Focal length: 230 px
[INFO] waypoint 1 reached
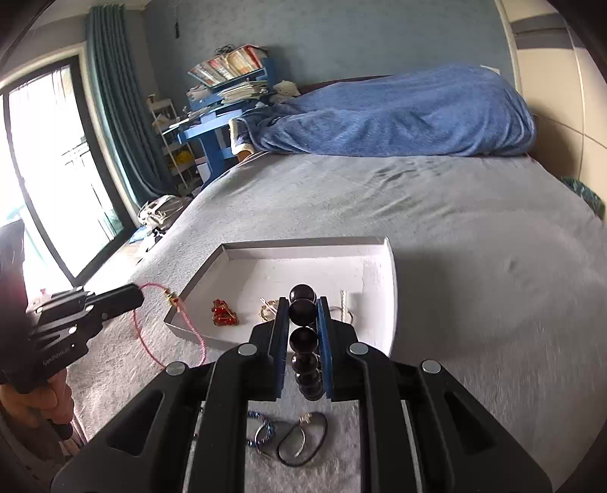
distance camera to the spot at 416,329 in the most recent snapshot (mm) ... 234
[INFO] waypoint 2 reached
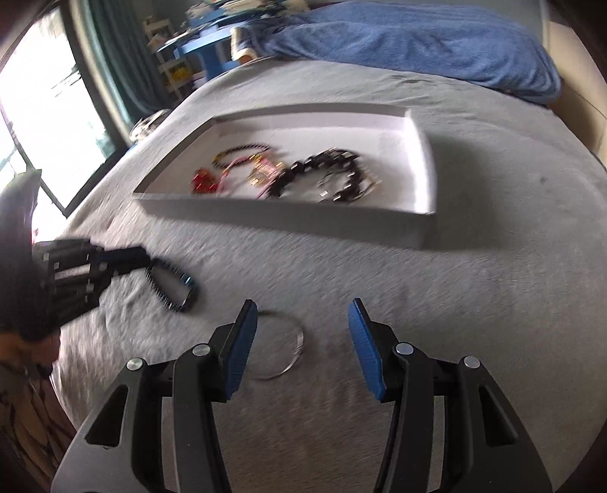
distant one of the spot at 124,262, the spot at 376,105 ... spot at 376,105
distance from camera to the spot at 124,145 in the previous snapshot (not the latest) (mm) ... 1367
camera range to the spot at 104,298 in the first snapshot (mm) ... 129
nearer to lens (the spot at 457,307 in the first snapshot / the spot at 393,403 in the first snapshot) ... spot at 393,403 in the first snapshot
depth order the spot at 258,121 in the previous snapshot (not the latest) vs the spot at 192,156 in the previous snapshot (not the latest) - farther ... spot at 192,156 in the previous snapshot (not the latest)
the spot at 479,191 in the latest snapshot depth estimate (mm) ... 179
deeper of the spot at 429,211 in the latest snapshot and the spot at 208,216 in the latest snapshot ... spot at 208,216 in the latest snapshot
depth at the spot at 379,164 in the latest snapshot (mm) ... 216
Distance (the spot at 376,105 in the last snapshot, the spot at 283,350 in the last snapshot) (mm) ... 280
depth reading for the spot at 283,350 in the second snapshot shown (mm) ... 130
